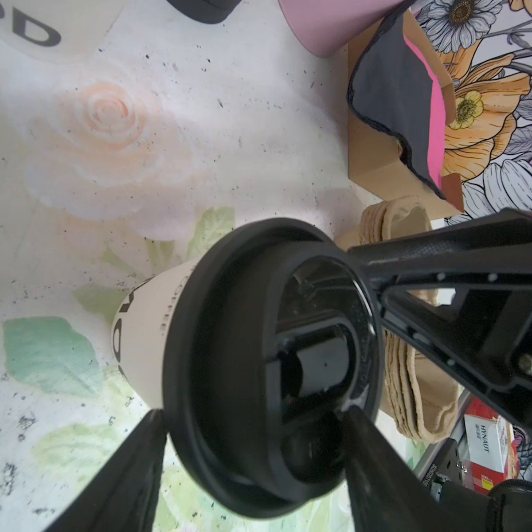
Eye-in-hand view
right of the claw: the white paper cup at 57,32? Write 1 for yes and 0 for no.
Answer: 0
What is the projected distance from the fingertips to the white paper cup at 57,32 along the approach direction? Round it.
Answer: Approximately 11cm.
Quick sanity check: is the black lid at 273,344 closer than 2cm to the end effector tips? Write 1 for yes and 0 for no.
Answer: 0
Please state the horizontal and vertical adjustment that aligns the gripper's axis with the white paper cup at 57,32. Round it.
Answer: 9cm to the left; 11cm up.
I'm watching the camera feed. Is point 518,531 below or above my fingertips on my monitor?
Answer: Below.
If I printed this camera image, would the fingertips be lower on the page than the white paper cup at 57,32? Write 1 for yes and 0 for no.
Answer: 1.
